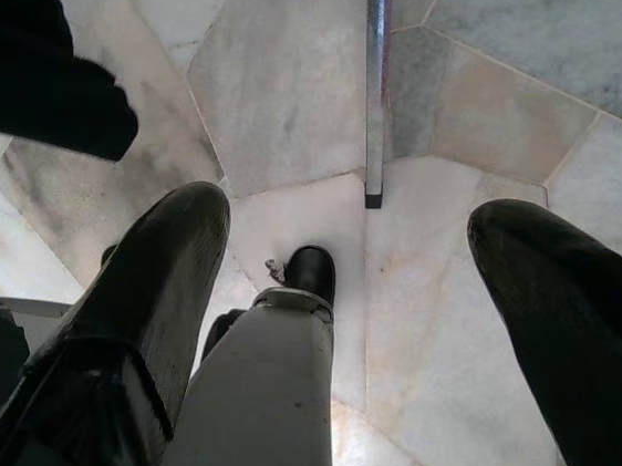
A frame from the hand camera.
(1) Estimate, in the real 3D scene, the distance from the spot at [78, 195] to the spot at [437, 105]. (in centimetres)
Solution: About 55 cm apart.
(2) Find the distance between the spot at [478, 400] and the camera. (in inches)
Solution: Roughly 25 in from the viewpoint.
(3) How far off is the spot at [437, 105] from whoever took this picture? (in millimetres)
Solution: The camera is 598 mm from the spot at [437, 105].
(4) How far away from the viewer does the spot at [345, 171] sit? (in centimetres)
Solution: That's 62 cm.
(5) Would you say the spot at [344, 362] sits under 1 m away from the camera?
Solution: Yes
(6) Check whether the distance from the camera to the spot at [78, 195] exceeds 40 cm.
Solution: Yes
